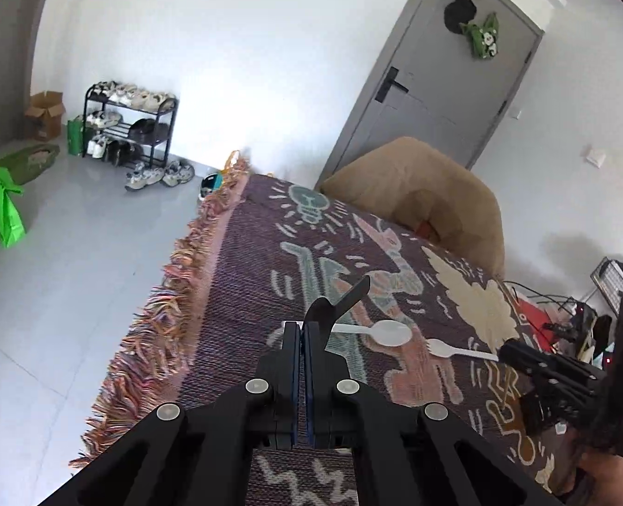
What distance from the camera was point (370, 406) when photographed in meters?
0.07

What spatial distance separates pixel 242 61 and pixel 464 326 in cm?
164.9

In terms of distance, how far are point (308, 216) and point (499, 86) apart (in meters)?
1.77

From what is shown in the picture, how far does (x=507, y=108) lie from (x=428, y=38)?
0.69 m

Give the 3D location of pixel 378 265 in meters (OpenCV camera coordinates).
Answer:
(0.103, 0.020, 0.432)

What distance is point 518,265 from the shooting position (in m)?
1.09

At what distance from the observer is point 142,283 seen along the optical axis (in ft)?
3.40

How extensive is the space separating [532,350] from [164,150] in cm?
197.6

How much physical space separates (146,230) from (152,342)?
4.164 feet

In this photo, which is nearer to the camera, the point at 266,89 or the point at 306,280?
the point at 306,280

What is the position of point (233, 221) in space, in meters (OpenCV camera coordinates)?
(-0.101, -0.041, 0.360)

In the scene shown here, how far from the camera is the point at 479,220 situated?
70.9 centimetres

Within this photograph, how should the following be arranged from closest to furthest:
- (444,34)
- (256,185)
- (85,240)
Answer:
(256,185), (85,240), (444,34)

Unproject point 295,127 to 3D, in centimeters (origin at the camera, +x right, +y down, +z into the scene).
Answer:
(-9.3, -75.1, 158.8)

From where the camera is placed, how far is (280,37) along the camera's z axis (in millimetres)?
1240

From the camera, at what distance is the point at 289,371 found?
3.50 inches

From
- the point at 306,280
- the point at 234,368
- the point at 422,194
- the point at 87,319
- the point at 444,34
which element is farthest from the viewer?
the point at 444,34

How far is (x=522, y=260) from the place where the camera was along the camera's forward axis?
107.4 cm

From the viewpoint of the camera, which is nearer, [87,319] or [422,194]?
[422,194]

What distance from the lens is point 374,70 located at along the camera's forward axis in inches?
52.69

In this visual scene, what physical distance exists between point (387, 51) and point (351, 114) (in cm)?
44.5

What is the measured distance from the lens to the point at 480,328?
1.395ft

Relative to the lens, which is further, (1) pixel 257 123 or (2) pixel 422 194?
(1) pixel 257 123
